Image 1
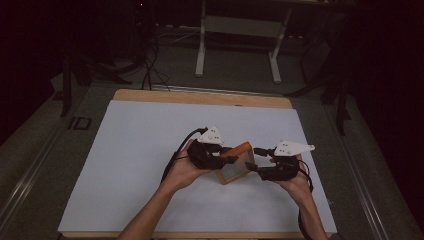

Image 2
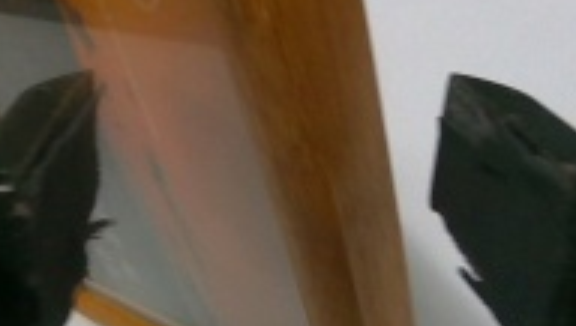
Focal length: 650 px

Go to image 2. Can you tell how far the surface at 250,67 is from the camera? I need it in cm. 9.9 cm.
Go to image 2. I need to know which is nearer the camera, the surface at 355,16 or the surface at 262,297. The surface at 355,16.
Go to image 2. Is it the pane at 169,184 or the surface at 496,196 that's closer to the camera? The surface at 496,196.
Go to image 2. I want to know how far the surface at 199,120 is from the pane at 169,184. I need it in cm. 2.2 cm.
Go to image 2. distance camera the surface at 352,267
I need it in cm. 12.7 cm.
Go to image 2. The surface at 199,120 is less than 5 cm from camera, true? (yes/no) No.
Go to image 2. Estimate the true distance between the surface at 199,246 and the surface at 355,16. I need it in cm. 7.2 cm.
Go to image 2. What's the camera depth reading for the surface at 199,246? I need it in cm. 15.6 cm.
